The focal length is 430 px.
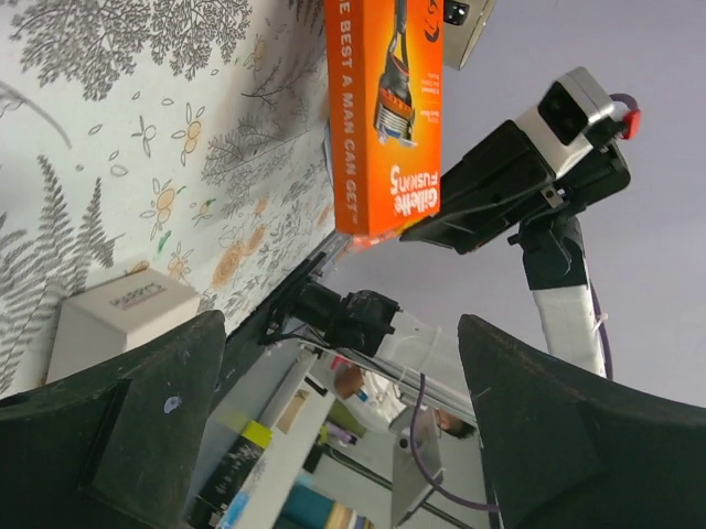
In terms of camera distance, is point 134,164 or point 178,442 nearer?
point 178,442

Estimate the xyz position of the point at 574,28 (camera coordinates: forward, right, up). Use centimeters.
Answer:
(64.2, 34.5, 36.1)

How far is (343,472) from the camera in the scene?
3057 mm

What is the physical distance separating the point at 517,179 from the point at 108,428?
0.328 meters

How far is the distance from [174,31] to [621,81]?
71.7cm

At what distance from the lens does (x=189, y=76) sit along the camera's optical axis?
0.609 ft

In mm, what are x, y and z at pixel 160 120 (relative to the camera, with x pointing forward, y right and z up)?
(182, -78, 63)

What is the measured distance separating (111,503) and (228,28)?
0.630 ft

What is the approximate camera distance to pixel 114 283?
20.0cm

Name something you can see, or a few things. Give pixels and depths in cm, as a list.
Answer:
- slim white box [127, 320]: 18.0 cm

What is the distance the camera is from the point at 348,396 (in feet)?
6.279

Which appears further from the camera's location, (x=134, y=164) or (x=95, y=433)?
(x=134, y=164)

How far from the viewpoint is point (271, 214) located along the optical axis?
377 millimetres

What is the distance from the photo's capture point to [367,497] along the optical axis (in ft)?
9.736

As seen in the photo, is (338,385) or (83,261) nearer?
(83,261)

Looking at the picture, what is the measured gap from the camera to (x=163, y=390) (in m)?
0.101

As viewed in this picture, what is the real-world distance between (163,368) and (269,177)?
24.8 centimetres

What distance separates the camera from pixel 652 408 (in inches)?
2.65
